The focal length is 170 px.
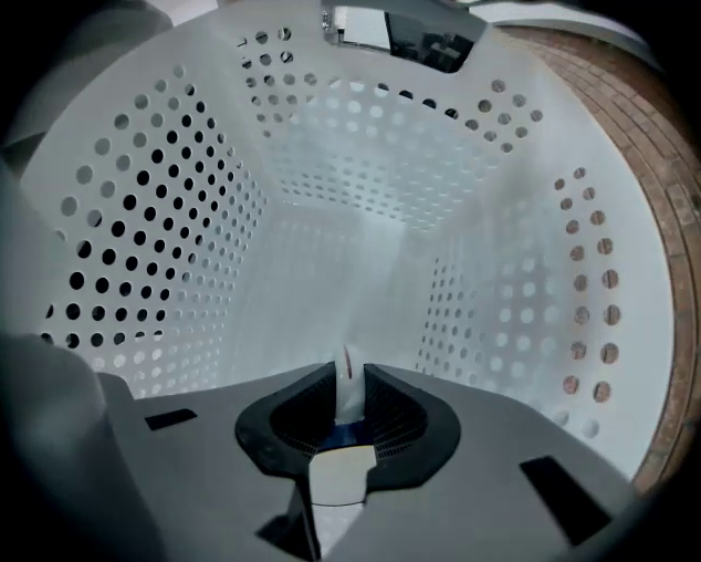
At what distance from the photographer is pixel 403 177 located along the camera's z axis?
0.444 feet

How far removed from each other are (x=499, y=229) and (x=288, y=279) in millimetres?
215

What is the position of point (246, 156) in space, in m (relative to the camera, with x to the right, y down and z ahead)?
(-0.099, -0.119, 0.122)

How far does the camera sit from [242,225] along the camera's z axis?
0.16 m

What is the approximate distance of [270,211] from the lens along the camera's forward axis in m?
0.19

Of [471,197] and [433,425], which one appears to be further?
[471,197]

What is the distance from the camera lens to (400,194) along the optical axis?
0.16 metres

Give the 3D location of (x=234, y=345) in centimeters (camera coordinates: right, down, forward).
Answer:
(-14.1, 7.9, 17.3)

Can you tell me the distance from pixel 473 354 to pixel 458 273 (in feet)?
0.26

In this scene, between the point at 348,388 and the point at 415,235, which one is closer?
the point at 348,388

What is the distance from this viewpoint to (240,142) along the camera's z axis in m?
0.11

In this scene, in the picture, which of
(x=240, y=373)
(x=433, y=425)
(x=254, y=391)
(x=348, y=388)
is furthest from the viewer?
(x=240, y=373)

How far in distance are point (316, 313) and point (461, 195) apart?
0.20 m

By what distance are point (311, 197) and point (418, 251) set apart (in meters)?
0.15

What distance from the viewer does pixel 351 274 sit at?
198 mm

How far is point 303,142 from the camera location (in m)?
0.12

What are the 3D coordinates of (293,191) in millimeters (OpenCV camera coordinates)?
(-70, -110, 186)

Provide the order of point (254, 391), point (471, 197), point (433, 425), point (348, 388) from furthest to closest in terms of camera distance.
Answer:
point (471, 197) → point (348, 388) → point (254, 391) → point (433, 425)

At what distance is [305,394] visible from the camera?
0.229 ft

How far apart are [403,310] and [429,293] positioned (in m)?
0.04

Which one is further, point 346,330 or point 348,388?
point 346,330

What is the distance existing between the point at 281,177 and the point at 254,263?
10.6 cm

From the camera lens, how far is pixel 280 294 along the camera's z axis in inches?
7.39
